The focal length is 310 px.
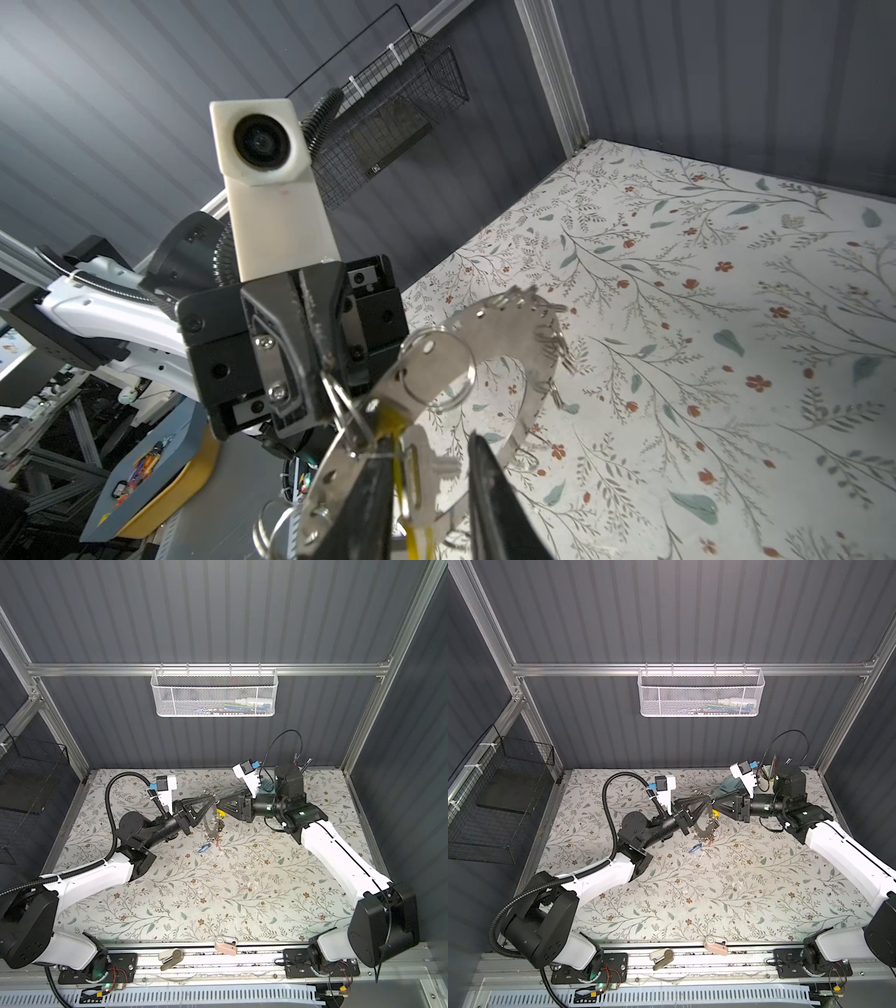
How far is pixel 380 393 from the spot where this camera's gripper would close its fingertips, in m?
0.022

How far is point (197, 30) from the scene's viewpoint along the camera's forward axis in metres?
0.507

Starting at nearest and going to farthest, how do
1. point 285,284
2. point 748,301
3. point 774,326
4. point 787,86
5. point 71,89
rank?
point 285,284 → point 774,326 → point 748,301 → point 787,86 → point 71,89

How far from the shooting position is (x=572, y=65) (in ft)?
2.158

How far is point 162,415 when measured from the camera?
1098mm

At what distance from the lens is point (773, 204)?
40.0 cm

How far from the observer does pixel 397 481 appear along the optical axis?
0.272 ft

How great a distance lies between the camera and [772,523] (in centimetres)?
24.6

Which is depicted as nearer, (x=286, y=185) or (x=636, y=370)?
(x=286, y=185)

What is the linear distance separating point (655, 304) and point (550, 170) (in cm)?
49.2

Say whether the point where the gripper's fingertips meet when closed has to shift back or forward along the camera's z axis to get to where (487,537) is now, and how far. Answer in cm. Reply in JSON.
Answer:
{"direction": "back", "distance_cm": 2.9}

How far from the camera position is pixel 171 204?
59.8cm

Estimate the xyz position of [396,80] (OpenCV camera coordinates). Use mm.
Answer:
(-68, -347, 605)

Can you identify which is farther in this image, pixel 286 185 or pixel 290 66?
pixel 290 66

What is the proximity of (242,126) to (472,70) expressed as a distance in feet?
2.108

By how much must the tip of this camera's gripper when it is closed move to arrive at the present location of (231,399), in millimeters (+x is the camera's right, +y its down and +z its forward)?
(-91, 4, 51)

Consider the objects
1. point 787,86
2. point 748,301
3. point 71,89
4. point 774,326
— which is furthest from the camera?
point 71,89

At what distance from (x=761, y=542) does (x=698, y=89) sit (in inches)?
20.52

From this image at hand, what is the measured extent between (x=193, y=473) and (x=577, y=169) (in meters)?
1.032

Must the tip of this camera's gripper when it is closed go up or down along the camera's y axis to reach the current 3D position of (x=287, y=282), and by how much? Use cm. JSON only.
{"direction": "up", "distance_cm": 4.6}

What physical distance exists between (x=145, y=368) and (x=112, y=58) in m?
0.466

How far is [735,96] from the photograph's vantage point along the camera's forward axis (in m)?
0.429

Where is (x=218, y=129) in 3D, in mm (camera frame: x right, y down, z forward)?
(-87, -55, 128)

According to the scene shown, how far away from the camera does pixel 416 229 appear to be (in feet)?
2.510

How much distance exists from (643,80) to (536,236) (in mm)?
299

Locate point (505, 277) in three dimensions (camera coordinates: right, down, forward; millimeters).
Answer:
(138, 9, 591)

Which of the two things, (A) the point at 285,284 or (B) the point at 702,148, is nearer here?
(A) the point at 285,284
